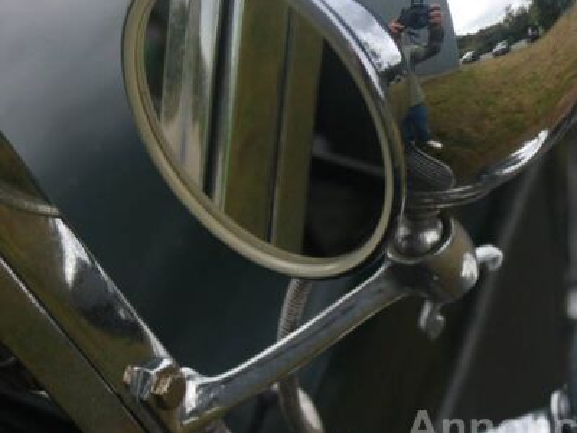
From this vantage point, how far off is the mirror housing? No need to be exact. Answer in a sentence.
In camera coordinates, the mirror housing has a depth of 55 centimetres.

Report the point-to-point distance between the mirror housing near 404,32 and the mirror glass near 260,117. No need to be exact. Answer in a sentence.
The distance of the mirror housing near 404,32 from the mirror glass near 260,117 is about 9 centimetres.

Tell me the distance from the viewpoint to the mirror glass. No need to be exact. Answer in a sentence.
The scene depth at the mirror glass is 61 centimetres.

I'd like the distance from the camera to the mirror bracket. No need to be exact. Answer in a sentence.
The mirror bracket lies at roughly 61 centimetres from the camera.

